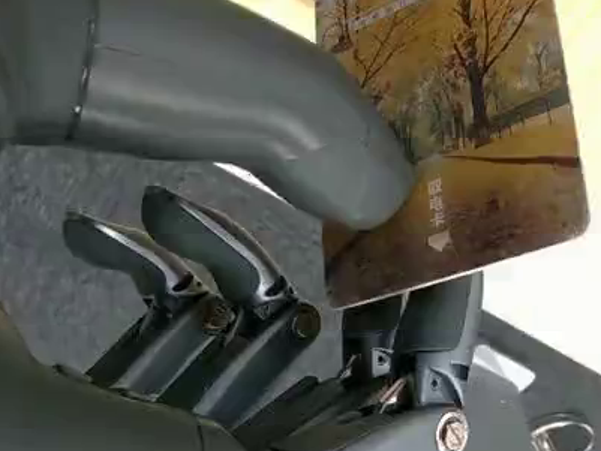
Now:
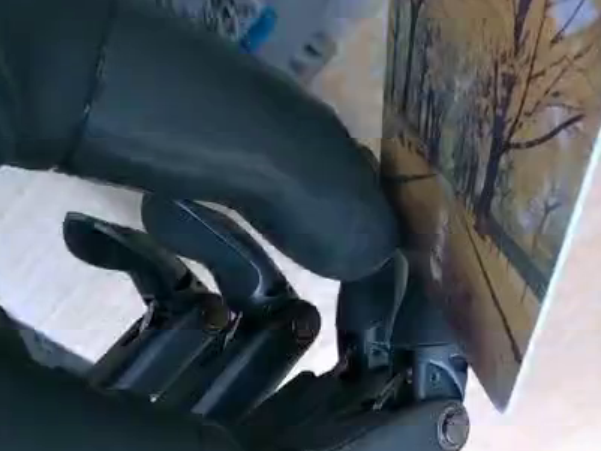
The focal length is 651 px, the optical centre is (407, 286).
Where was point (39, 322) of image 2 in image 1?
hidden
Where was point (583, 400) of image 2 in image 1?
[589, 193]
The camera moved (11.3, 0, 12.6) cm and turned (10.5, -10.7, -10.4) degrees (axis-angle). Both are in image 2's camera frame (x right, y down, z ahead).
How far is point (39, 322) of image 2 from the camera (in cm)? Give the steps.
In image 1: hidden, so can't triangulate
Estimated depth ≈ 19.0 cm
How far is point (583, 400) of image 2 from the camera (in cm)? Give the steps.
In image 1: (589, 193)
Lens distortion: small
Without the rotation = (589, 193) rotated by (-10.5, 10.7, 10.4) degrees = (731, 359)
Shift in x = 731 - 583 = 148 px
Pixels from centre = 731 - 407 = 324 px
Depth = (focal length · move right - pixels from centre · move ahead) / shift = (651 · 11.3 - 324 · 12.6) / 148 = (7356.3 - 4082.4) / 148 = 3273.9 / 148 = 22.1 cm
